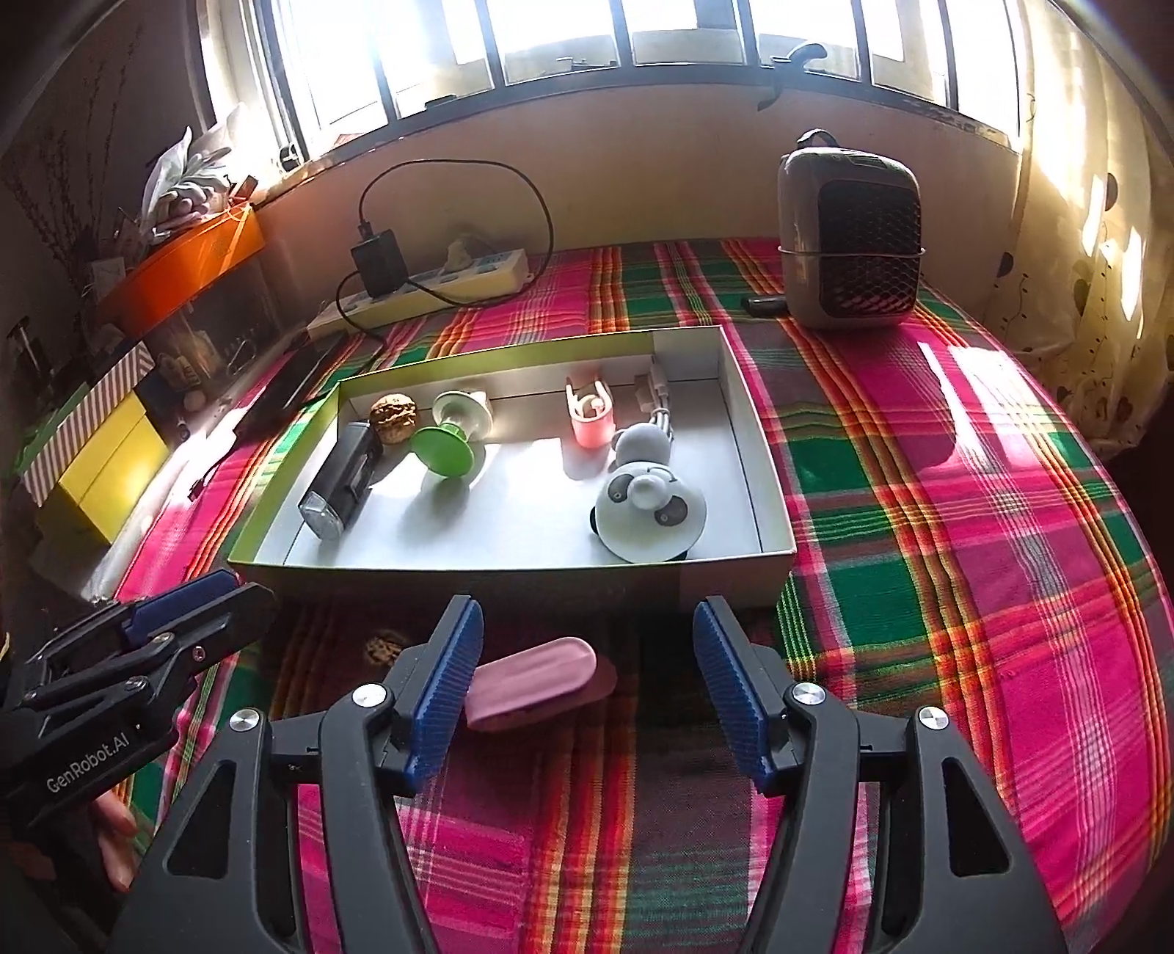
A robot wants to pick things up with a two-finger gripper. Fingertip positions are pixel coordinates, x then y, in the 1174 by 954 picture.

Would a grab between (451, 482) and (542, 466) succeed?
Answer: No

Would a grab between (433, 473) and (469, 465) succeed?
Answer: No

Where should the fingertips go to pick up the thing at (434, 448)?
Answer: [[398, 477], [508, 461]]

